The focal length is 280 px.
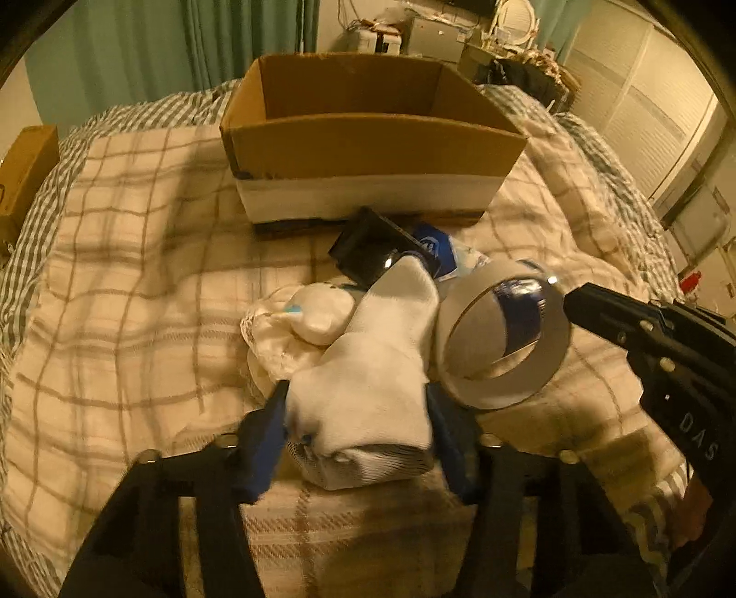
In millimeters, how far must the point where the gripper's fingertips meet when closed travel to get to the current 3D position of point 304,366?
38

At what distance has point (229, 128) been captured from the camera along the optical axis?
0.404 feet

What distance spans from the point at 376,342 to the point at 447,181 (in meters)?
0.15

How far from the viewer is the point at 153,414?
156 millimetres

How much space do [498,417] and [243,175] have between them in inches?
8.35

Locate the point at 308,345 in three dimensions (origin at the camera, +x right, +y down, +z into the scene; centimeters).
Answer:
(-2.8, 1.7, 16.0)

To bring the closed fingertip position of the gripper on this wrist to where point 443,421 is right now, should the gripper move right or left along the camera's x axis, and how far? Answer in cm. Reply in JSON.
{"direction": "right", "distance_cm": 2.9}

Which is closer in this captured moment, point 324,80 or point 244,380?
point 244,380

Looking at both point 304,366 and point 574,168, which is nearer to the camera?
point 304,366

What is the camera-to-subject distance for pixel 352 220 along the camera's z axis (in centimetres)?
19.1

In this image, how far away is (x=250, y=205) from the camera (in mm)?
183

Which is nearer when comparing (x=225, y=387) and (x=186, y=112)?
(x=225, y=387)

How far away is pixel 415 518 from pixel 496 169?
0.23 metres

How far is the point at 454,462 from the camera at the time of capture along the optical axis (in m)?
0.07

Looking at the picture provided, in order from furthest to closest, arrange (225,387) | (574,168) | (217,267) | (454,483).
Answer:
(574,168), (217,267), (225,387), (454,483)

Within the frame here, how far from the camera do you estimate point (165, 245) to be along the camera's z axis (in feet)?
0.71

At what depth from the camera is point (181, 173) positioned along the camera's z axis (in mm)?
246

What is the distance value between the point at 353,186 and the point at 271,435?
0.16 metres

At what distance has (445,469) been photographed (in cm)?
7.9

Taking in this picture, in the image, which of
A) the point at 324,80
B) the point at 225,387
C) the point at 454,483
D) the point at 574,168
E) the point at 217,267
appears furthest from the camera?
the point at 574,168

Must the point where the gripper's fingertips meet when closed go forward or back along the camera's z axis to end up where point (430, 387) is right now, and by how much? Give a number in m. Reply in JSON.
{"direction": "back", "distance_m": 0.027}

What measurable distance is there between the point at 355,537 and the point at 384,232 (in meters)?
0.18

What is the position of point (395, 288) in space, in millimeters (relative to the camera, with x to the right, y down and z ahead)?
(21, -15, 152)

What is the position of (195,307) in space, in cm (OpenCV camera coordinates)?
(-11.9, -0.6, 18.5)

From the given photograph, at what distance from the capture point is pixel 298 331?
15.7cm

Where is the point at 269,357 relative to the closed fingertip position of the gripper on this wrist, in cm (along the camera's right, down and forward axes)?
(-5.1, -1.0, 2.7)

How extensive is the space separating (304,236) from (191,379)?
14.4 cm
